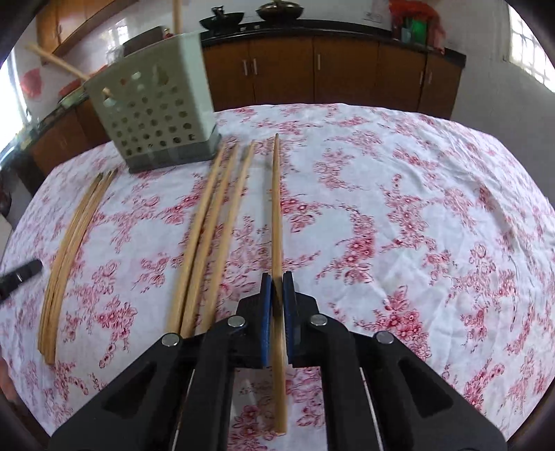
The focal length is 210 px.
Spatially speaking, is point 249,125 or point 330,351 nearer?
point 330,351

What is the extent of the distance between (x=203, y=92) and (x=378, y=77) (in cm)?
134.6

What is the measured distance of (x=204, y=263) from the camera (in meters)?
0.138

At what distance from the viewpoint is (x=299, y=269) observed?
0.436ft

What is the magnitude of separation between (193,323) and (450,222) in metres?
0.215

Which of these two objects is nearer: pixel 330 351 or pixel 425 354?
pixel 330 351

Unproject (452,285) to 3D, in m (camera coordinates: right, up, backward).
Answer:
(0.125, -0.043, -0.110)

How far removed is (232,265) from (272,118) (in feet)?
0.717

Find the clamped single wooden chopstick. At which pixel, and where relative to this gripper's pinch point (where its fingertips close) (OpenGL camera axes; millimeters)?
(276,208), offset (-1, 49, -33)

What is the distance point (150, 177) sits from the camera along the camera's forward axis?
21.1 centimetres

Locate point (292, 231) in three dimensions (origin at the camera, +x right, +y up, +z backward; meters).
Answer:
(0.011, -0.004, -0.152)

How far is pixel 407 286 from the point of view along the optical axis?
117mm

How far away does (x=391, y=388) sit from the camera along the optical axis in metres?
0.043

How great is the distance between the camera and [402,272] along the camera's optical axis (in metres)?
0.123

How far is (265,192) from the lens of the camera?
0.179 metres

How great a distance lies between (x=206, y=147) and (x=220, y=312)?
0.168 m

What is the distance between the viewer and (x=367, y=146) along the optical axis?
8.65 inches
